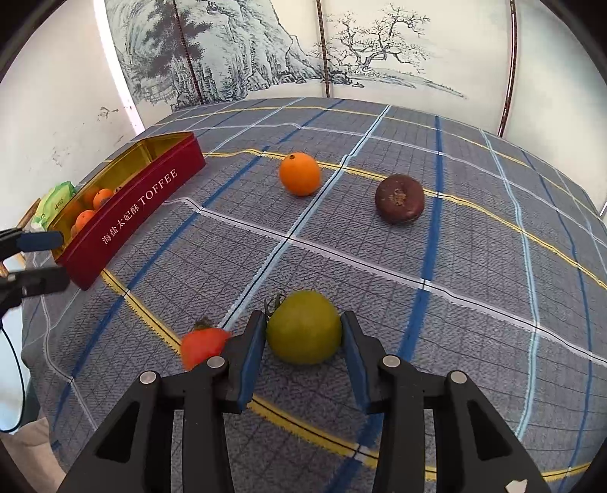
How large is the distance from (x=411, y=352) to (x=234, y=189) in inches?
8.51

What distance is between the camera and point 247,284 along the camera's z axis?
0.156 meters

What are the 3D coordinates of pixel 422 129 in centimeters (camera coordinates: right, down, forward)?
(19.9, -21.2, 30.5)

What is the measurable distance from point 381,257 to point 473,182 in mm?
174

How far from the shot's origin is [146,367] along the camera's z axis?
0.120m

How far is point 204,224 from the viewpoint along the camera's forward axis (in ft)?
0.663

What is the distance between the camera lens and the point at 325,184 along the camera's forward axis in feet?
0.716

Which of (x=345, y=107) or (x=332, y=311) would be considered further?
(x=345, y=107)

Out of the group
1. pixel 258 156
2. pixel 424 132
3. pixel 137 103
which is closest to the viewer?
pixel 258 156

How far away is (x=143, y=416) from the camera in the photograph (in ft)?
0.147

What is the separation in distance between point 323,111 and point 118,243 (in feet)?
1.301

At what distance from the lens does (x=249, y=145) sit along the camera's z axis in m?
0.297

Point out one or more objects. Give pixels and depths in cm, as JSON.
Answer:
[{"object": "green tomato", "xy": [304, 327], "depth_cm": 9.4}, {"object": "tablecloth", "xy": [474, 266], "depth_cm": 14.3}]

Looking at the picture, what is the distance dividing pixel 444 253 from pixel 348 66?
1.940 feet

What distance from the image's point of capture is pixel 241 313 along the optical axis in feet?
0.468

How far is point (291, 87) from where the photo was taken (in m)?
0.568

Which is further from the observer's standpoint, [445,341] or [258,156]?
[258,156]

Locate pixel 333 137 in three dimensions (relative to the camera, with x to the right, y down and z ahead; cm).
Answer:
(4.4, -16.7, 29.1)
